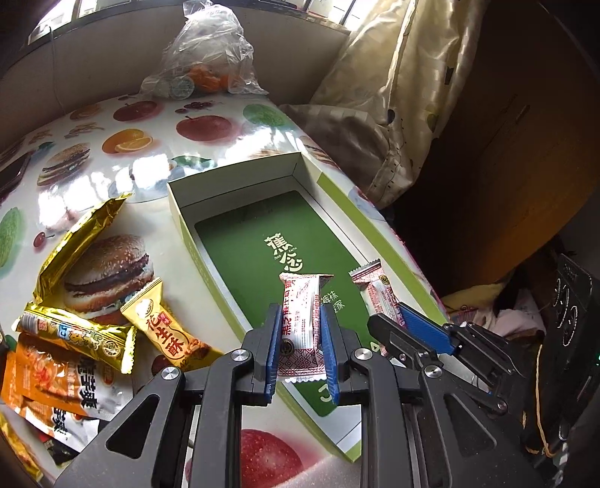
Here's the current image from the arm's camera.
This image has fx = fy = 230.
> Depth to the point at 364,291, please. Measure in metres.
approx. 0.161 metres
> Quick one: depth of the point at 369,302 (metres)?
approx. 0.157 metres
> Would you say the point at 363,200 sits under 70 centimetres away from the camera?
yes
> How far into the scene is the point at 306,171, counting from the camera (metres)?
approx. 0.244 metres
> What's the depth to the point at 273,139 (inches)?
approx. 11.9 inches
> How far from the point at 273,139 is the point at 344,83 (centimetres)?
approx. 42.7 centimetres
